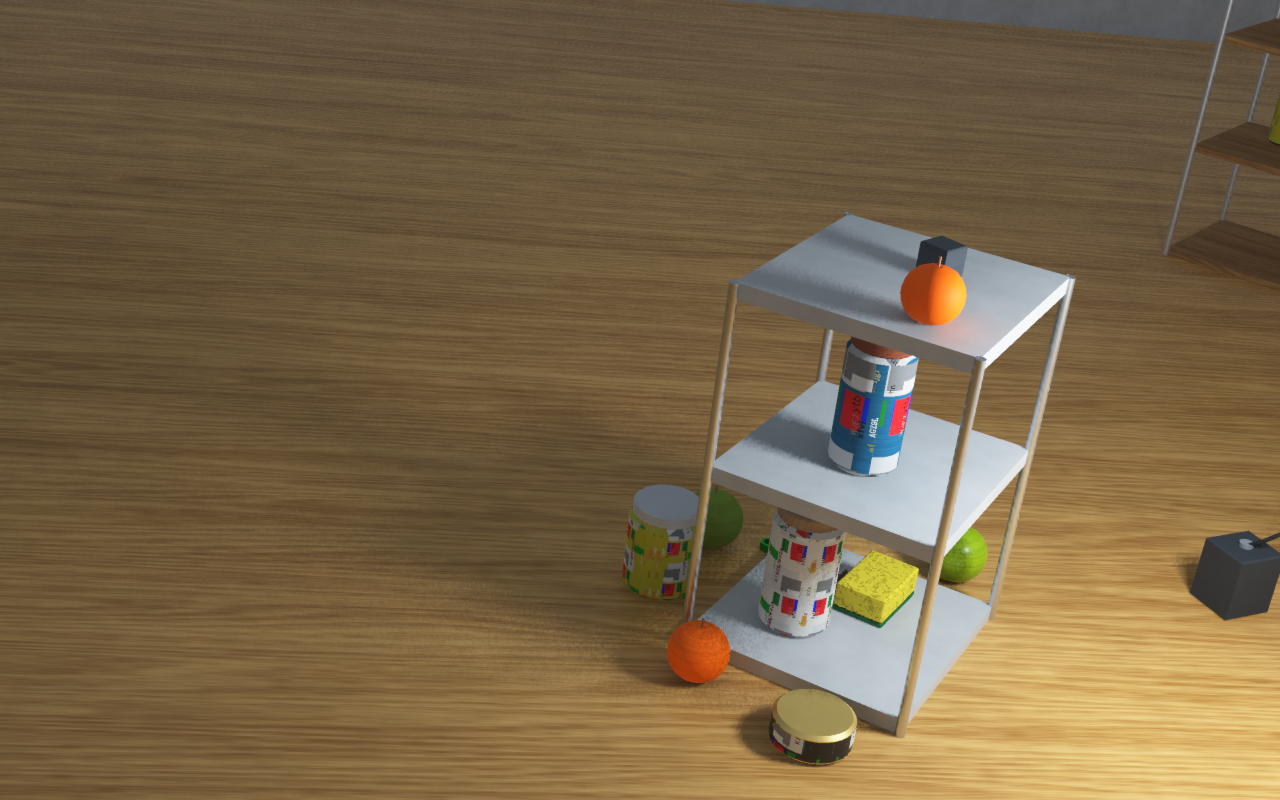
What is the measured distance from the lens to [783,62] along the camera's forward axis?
13.540ft

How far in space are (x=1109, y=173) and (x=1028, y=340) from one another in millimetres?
1048

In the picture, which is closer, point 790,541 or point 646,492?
point 790,541

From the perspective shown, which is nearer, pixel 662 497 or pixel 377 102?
pixel 662 497

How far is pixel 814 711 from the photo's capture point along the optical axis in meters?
1.646

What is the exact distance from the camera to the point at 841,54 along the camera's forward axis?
4.266 meters

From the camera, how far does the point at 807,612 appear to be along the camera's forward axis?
69.75 inches

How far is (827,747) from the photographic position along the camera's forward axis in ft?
5.292

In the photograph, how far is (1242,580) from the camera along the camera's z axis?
193.0 centimetres

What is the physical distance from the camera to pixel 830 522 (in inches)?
64.62

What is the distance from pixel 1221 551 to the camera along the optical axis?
1.944 metres

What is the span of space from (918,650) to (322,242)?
1440 mm

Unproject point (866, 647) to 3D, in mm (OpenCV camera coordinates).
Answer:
(244, 267, 1789)

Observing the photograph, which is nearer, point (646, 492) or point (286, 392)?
point (646, 492)

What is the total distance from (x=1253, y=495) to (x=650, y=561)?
924 millimetres

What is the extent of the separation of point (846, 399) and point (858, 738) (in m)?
0.342

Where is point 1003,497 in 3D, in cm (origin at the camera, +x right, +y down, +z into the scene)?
(47.6, 12.8, 217.2)
